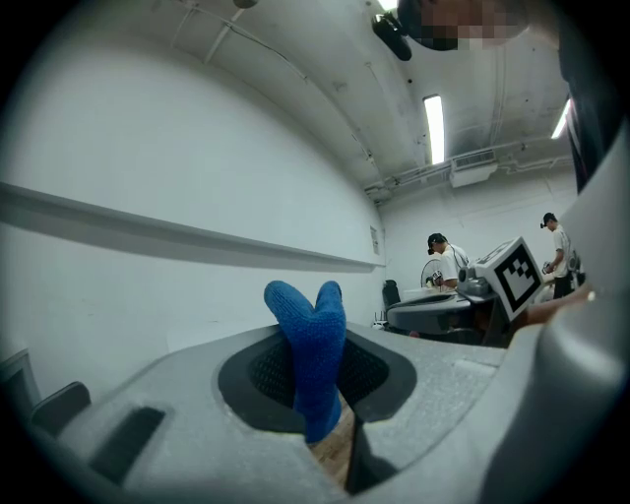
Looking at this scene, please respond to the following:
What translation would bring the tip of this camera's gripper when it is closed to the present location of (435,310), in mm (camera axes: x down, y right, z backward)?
(13, 123, -18)

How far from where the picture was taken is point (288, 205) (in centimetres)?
115.1

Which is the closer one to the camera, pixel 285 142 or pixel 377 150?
pixel 285 142

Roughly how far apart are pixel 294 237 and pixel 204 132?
973mm

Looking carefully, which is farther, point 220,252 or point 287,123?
point 287,123

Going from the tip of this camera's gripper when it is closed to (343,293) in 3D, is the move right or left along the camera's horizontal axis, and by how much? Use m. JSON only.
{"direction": "right", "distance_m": 0.351}

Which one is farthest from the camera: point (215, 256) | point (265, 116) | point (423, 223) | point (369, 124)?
point (423, 223)

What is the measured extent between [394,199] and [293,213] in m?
3.156

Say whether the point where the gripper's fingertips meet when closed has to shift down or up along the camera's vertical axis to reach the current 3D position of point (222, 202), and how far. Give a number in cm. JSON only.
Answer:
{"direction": "up", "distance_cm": 32.2}

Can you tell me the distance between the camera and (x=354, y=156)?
214.2 cm

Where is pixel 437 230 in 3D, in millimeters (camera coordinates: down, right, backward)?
(-395, 2562, -2564)

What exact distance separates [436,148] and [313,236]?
211.7cm

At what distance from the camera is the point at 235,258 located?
900 mm

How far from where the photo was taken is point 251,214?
34.53 inches

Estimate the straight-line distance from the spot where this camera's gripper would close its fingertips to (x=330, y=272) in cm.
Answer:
160.2

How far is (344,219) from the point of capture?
1.874 m

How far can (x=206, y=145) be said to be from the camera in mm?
674

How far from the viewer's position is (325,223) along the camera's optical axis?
4.959 ft

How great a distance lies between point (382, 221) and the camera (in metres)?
3.434

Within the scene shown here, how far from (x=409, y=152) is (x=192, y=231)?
10.571ft

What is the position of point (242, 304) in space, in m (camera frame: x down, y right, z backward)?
(0.355, -0.464, -0.872)

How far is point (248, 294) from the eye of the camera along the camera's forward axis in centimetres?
91.9

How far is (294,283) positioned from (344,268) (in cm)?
89.5

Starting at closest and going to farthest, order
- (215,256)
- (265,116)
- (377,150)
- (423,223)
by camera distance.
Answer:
(215,256) < (265,116) < (377,150) < (423,223)

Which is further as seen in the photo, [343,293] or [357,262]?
[357,262]

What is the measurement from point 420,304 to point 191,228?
0.897m

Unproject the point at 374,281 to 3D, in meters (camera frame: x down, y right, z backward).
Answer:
(0.601, 1.149, -2.695)
